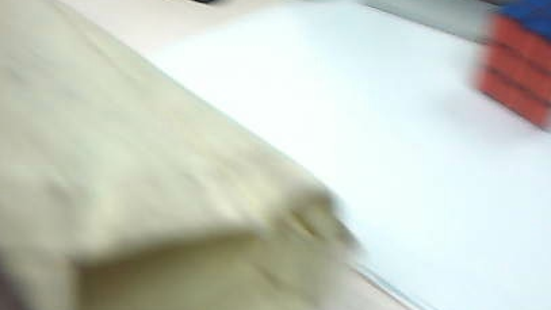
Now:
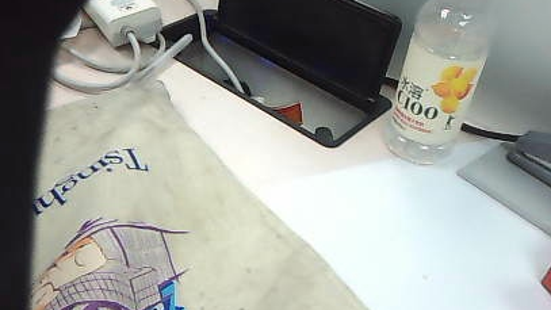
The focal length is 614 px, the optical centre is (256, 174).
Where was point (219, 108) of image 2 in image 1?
out of view
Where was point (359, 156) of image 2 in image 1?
[248, 6]
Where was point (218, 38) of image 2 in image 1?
out of view
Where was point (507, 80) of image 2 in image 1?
out of view
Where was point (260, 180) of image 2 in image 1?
[136, 51]
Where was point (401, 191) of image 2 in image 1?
[301, 30]
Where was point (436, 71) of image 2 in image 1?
out of view
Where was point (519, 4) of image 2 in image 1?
out of view
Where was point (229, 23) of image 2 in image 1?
out of view
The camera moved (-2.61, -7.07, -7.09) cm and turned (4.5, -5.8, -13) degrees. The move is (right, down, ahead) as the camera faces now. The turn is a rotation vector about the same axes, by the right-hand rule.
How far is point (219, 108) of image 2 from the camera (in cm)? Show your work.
Match in image 1: out of view, so can't triangulate
Depth by eye ≈ 59.5 cm
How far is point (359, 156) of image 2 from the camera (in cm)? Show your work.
Match in image 1: (248, 6)
Lens distortion: small
Corrected for the turn = (248, 6) rotated by (-4.5, 5.8, 13) degrees = (342, 65)
Disparity in y = 65 - 156 = -91 px
Pixels from centre = 65 - 174 = -109 px
Depth = (focal length * move down - pixels from centre * move ahead) / disparity = (614 * (-7.07) - (-109) * (-7.09)) / (-91) = (-4340.98 - 772.81) / (-91) = -5113.79 / (-91) = 56.2 cm
